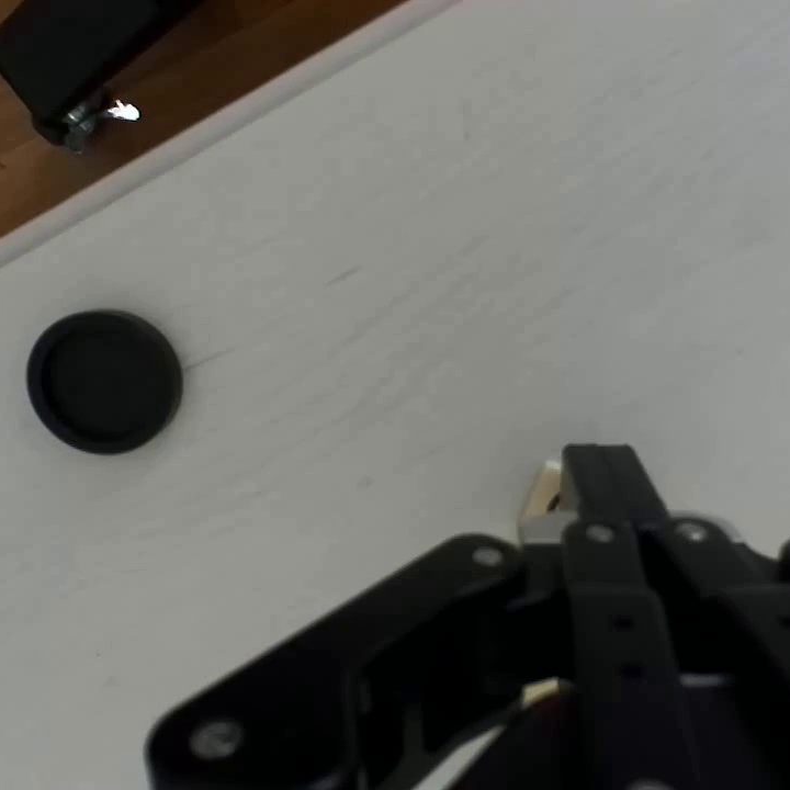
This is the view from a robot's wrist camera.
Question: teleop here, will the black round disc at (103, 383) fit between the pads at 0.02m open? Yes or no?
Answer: no

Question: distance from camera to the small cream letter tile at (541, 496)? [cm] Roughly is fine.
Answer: It's 18cm away.

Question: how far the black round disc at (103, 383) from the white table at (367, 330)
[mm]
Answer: They're about 57mm apart.

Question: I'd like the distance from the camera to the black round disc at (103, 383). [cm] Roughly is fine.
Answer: It's about 17cm away.

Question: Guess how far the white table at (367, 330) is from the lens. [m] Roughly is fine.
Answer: Roughly 0.17m from the viewpoint.

